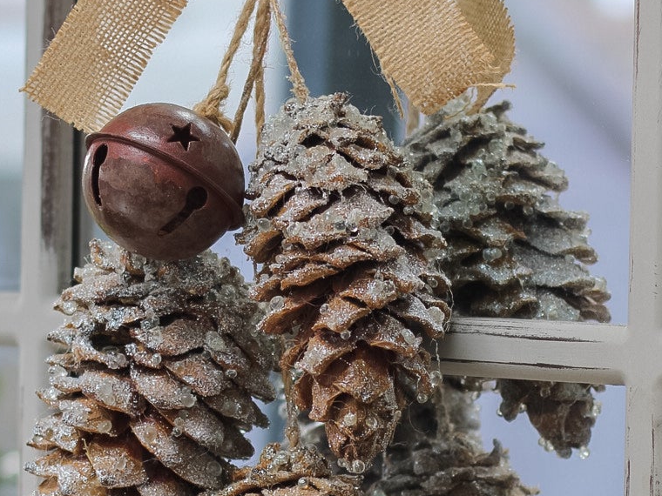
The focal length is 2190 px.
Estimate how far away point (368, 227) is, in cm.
60.2
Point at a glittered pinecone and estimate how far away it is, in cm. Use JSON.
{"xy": [130, 446], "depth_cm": 62.9}
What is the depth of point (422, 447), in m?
0.674
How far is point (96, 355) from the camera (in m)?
0.632
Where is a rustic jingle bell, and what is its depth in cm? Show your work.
Pixel: (164, 181)
Opposite edges: (88, 149), (240, 214)
Size in pixels = √((240 − 88)² + (214 − 149)²) = 165 px
Physical size ≈ 4.7 cm
Depth = focal length × physical size / size in pixels = 2190 × 4.7 / 165 = 62.4 cm
